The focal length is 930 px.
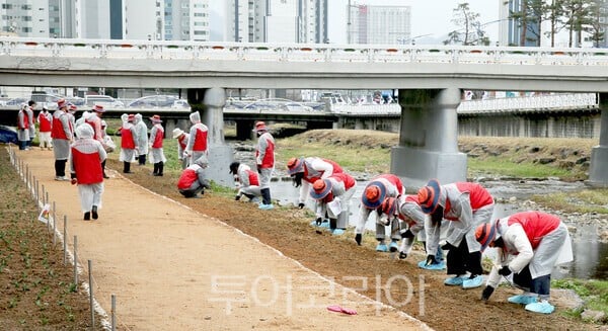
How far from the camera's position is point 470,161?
48.1 meters

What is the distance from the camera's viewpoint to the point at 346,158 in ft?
172

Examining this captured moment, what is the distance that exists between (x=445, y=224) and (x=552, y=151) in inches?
1304

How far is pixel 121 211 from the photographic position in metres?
17.9

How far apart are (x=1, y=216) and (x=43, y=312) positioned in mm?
7238

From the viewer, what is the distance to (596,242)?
72.1 feet

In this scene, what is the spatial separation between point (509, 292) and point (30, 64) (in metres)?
23.9

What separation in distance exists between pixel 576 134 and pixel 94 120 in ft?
98.3

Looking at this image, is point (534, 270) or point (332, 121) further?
point (332, 121)

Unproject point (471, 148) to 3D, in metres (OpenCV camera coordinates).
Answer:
(9.35, -0.96, 51.88)

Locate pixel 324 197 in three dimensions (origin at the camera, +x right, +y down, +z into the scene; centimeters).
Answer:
(39, 61, 1748)

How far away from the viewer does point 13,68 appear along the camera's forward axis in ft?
107

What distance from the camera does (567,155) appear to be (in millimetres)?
43469

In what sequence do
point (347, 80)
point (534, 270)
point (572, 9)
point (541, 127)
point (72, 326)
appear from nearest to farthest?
point (72, 326) → point (534, 270) → point (347, 80) → point (541, 127) → point (572, 9)

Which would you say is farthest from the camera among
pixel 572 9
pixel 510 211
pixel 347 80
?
pixel 572 9

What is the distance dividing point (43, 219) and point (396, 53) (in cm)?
2327

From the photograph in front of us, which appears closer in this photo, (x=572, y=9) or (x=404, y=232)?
(x=404, y=232)

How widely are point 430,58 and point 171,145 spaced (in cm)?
2360

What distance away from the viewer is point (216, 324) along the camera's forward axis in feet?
30.2

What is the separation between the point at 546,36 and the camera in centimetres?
7238

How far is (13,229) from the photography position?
1458 cm

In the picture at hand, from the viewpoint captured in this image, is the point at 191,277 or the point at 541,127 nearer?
the point at 191,277

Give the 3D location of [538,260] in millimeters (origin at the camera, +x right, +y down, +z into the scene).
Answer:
(2884, 1171, 11445)
